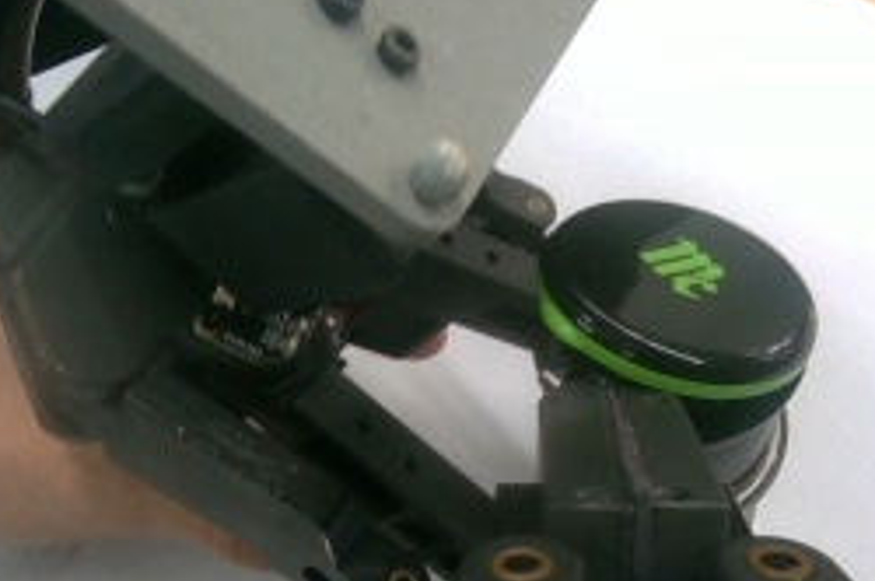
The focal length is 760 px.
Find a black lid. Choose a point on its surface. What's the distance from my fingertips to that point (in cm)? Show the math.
Where the fingertips would meet: at (594, 442), depth ~ 11.2 cm
Black lid: at (677, 302), depth ~ 10.7 cm
Ahead = object depth - fingertip depth = 10.7 - 11.2 = -0.5 cm
Right of the fingertips ~ 1.1 cm
Down from the fingertips ~ -2.0 cm
Distance = sqrt(ahead**2 + right**2 + down**2) = sqrt((-0.5)**2 + 1.1**2 + (-2.0)**2) = 2.3 cm
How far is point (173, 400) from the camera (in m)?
0.09
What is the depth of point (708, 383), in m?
0.10
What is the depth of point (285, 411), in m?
0.10
